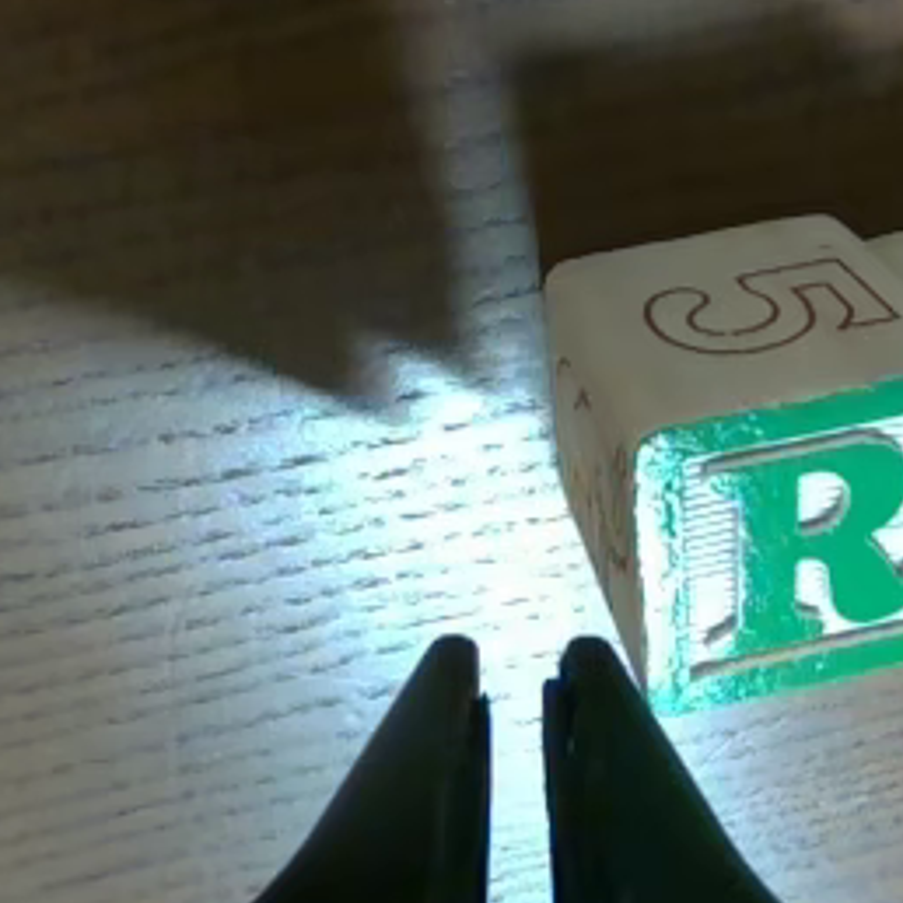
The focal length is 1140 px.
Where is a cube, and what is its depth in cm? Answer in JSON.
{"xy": [775, 400], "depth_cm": 8.4}
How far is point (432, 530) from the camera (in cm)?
12.0
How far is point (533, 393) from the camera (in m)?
0.12
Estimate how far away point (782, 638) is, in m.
0.09
